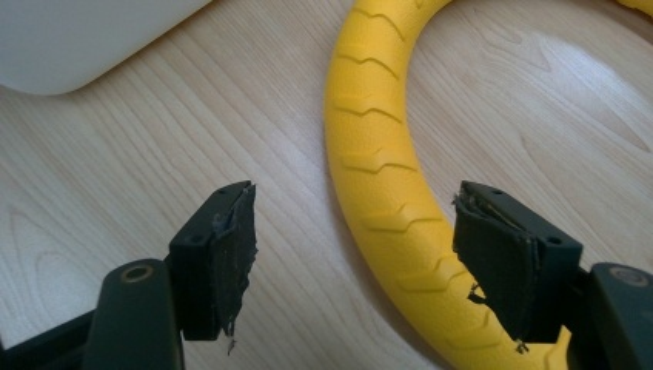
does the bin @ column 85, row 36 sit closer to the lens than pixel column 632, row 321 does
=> No.
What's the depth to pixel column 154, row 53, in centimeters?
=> 19.5 centimeters.
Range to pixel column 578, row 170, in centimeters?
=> 18.6 centimeters.
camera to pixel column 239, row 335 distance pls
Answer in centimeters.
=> 15.9 centimeters.
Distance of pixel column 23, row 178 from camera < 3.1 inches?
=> No.
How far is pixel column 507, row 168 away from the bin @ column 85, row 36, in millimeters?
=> 228 millimeters.
